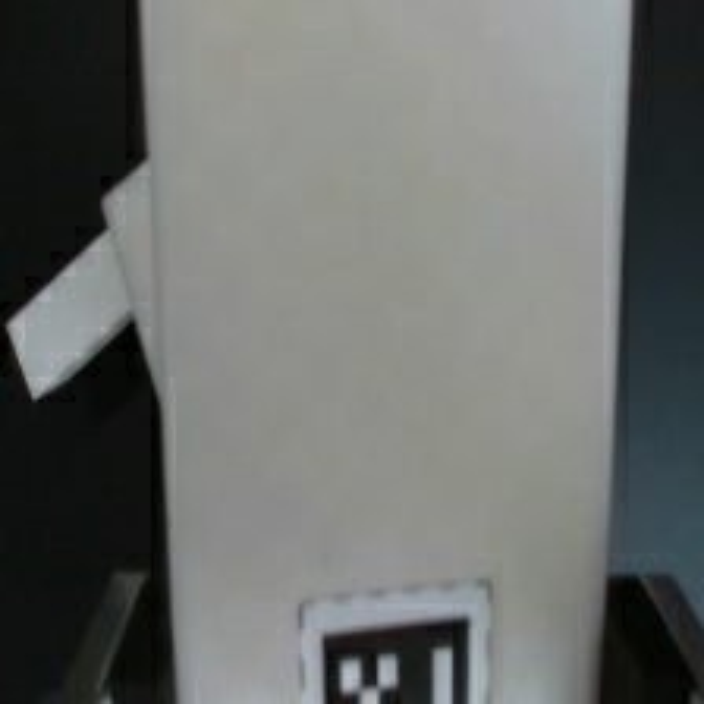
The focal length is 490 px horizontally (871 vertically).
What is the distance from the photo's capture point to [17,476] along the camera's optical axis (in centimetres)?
23.6

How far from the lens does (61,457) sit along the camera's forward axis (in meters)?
0.236

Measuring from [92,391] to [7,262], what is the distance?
0.049 metres

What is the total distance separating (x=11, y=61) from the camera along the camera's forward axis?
221mm

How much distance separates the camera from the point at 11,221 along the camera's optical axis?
0.226 m

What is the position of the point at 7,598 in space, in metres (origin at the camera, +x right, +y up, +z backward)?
(-0.170, -0.069, -0.241)

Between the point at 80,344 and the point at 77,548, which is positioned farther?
the point at 77,548

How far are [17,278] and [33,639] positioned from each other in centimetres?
10.0

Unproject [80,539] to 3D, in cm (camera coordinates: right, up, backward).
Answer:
(-13.3, -5.2, -24.0)

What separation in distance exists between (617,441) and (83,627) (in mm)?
268

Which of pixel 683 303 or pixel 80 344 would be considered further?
pixel 683 303

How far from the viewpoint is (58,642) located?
0.244 metres

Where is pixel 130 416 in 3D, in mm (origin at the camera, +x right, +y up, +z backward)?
(-107, -19, -236)

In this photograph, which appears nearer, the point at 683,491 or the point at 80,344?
the point at 80,344

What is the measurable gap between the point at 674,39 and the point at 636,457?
114 mm

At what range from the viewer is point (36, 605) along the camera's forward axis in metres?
0.242

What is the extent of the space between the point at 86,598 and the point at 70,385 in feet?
0.196

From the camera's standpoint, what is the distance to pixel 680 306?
0.243 m

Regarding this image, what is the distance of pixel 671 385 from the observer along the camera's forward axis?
0.809 ft

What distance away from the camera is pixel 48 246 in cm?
22.8
